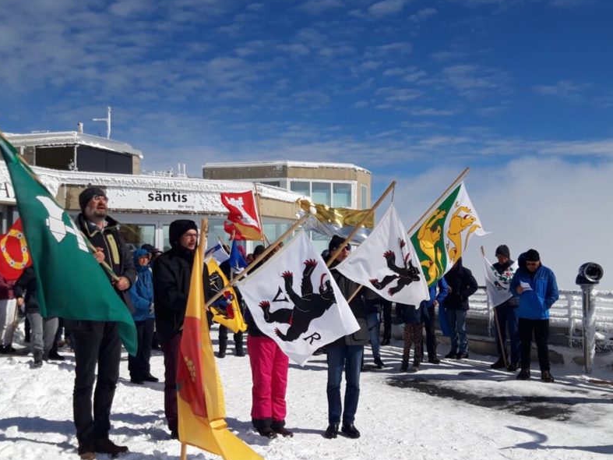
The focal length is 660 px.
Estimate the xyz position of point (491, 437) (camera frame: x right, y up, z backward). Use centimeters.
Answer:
(184, -206, -653)

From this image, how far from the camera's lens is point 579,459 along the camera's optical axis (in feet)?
19.1

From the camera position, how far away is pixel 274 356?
656 cm

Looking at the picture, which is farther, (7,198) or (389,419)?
(7,198)

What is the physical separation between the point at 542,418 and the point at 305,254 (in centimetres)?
346

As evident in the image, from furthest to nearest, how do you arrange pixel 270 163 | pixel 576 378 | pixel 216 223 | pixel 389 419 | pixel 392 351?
pixel 270 163, pixel 216 223, pixel 392 351, pixel 576 378, pixel 389 419

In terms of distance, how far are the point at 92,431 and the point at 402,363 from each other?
6.19 meters

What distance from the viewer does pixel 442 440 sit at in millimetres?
6409

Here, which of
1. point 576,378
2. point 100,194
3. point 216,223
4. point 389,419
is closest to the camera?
point 100,194

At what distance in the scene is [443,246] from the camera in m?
9.01

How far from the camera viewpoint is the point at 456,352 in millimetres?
11990

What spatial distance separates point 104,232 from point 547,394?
20.3 ft

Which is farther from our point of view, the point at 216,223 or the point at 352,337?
the point at 216,223

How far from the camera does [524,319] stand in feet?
33.0

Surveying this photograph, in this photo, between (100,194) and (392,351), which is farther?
(392,351)

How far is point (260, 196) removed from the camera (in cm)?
1943

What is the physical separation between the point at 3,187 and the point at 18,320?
348cm

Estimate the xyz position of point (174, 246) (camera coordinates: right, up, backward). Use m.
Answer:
(-1.20, -0.15, -5.98)

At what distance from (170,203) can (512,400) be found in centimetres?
1153

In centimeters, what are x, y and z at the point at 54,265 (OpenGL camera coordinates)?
(-194, -27, -504)

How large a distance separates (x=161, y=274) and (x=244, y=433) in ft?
6.13

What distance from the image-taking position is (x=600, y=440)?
6445mm

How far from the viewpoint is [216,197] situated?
18340 millimetres
